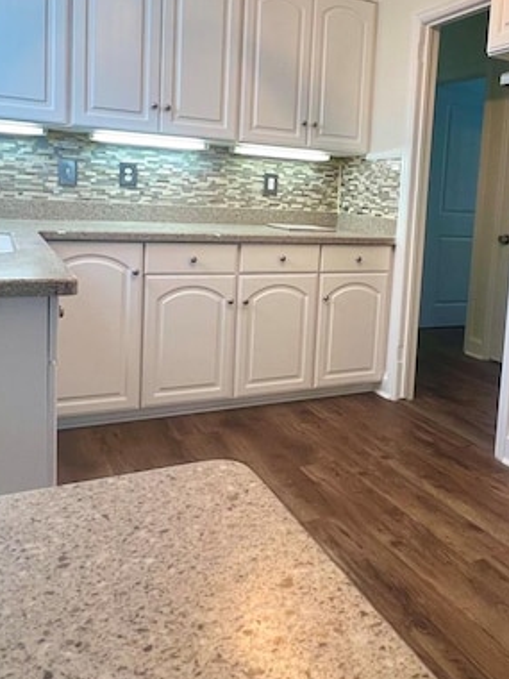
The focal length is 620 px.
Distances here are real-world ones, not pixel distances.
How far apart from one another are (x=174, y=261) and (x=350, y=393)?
126 centimetres

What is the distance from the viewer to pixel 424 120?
298 centimetres

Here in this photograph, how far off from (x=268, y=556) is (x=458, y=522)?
5.84 ft

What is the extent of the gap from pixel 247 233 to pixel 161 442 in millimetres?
1005

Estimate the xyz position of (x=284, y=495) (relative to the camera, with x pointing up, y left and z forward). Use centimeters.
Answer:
(-53, -12, 226)

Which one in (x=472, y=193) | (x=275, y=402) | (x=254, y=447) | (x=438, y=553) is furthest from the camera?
(x=472, y=193)

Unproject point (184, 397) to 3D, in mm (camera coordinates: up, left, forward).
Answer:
(-248, 303, 3009)

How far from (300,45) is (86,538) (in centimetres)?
310

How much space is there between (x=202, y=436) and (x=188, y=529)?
2294mm

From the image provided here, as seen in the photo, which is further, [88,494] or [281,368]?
[281,368]

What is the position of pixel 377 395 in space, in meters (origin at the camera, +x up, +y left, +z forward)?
(-0.29, -0.70, 3.41)

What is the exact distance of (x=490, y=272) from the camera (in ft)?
13.6

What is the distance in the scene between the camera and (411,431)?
2.90 meters

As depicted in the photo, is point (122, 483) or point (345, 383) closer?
point (122, 483)

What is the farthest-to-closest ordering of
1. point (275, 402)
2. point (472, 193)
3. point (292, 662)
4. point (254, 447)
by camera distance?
point (472, 193) → point (275, 402) → point (254, 447) → point (292, 662)

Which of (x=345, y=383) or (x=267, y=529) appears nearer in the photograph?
(x=267, y=529)

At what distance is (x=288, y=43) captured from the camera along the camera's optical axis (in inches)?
121

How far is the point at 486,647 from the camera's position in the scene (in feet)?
5.09

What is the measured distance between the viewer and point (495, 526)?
2081 millimetres

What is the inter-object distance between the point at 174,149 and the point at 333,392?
61.0 inches

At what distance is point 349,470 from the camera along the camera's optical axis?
2.49m

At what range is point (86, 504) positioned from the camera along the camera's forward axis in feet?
1.96

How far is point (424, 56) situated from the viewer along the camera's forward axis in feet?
9.55
